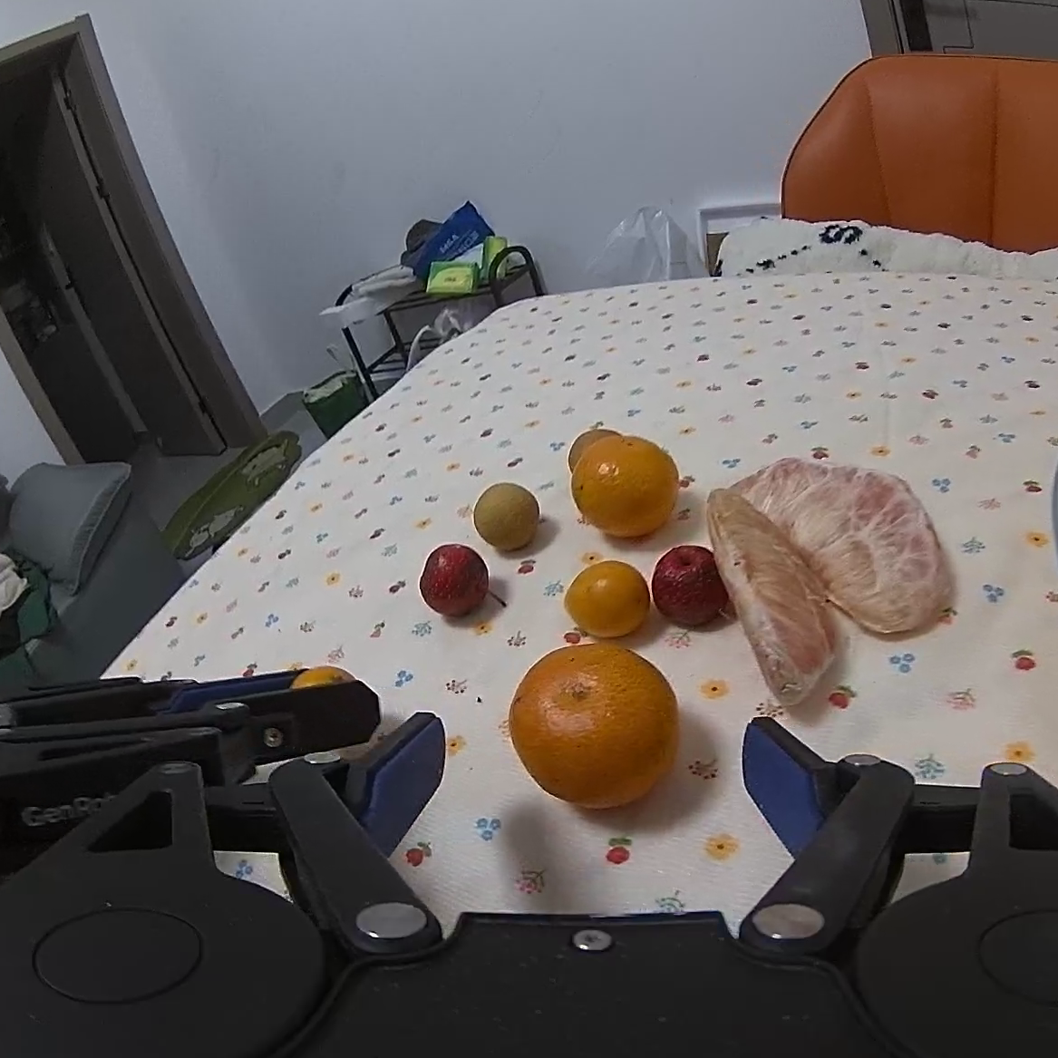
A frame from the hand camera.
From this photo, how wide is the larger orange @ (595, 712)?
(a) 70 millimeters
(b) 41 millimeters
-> (b) 41 millimeters
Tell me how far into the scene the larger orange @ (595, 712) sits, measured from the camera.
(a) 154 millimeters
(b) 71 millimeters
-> (a) 154 millimeters
